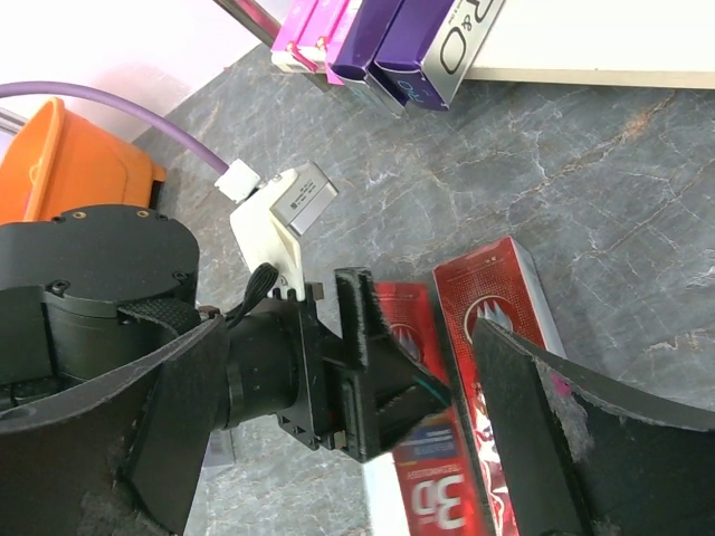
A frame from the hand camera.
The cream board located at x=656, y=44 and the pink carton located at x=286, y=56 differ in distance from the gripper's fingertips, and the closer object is the cream board.
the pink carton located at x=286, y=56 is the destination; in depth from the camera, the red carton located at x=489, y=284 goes farther
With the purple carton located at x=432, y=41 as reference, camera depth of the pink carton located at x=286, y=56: farther.
